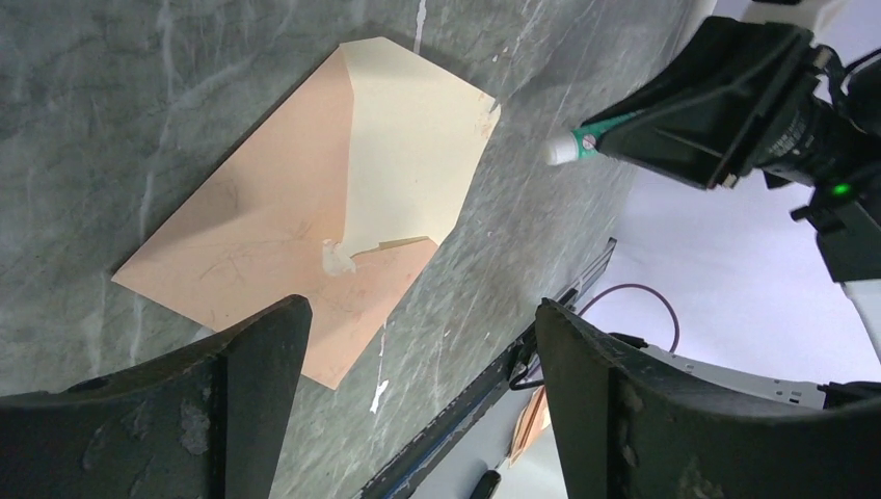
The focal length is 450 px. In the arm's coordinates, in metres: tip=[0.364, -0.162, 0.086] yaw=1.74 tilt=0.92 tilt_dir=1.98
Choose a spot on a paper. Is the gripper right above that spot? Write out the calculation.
Paper: pixel (319, 217)
Where the gripper would land: (282, 221)
Error right in the picture ≈ 0.018 m
Error up in the picture ≈ -0.008 m
Picture right, in the arm's axes = (cos(yaw), sin(yaw)) = (cos(1.74), sin(1.74)) = (-0.168, 0.986)
Picture up, in the arm's axes = (-sin(yaw), cos(yaw)) = (-0.986, -0.168)
Move = error right × picture right + error up × picture up = 0.018 × (-0.168, 0.986) + (-0.008) × (-0.986, -0.168) = (0.005, 0.019) m
Target = tip + move = (0.364, -0.162) + (0.005, 0.019) = (0.369, -0.143) m
Length of the move = √(0.005² + 0.019²) = 0.01965 m
Lined up (within 0.02 m)? 0.01965 < 0.02, so yes
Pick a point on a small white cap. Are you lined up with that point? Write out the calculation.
Small white cap: pixel (561, 146)
Where the gripper would land: (282, 221)
Error right in the picture ≈ 0.171 m
Error up in the picture ≈ -0.019 m, after correcting for the viewing angle (in raw pixels, the point is above the landing spot)
Picture right, in the arm's axes = (cos(yaw), sin(yaw)) = (cos(1.74), sin(1.74)) = (-0.168, 0.986)
Picture up, in the arm's axes = (-sin(yaw), cos(yaw)) = (-0.986, -0.168)
Move = error right × picture right + error up × picture up = 0.171 × (-0.168, 0.986) + (-0.019) × (-0.986, -0.168) = (-0.010, 0.172) m
Target = tip + move = (0.364, -0.162) + (-0.010, 0.172) = (0.354, 0.010) m
Length of the move = √((-0.010)² + 0.172²) = 0.172 m
Lined up (within 0.02 m)? 0.172 ≥ 0.02, so no
